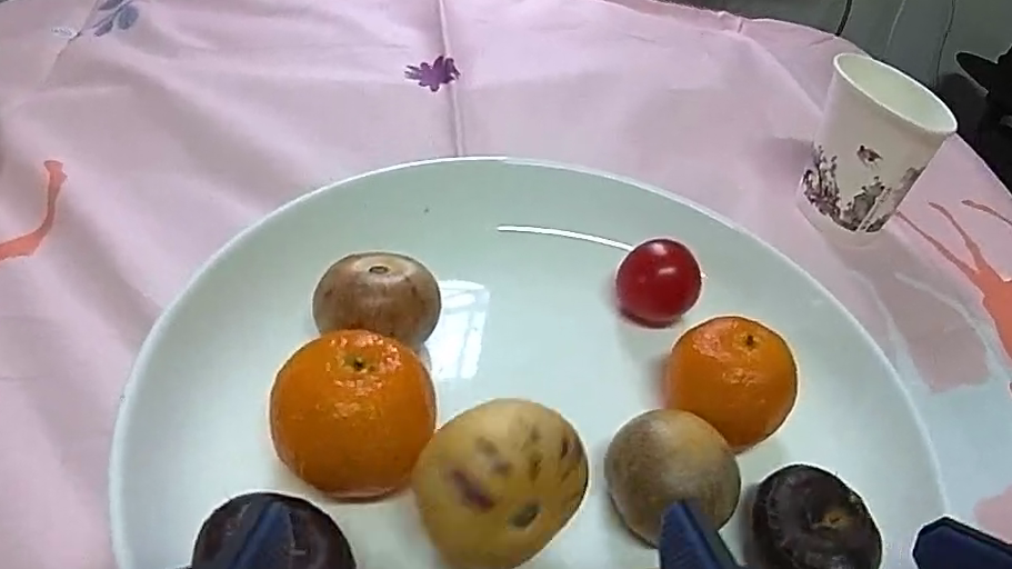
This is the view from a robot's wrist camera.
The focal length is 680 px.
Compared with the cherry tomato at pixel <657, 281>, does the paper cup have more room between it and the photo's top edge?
No.

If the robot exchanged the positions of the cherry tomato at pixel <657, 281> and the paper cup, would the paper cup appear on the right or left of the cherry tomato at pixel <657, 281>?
Left.

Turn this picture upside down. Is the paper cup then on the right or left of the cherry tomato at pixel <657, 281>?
Left.

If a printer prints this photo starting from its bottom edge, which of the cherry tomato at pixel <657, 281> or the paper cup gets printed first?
The cherry tomato.

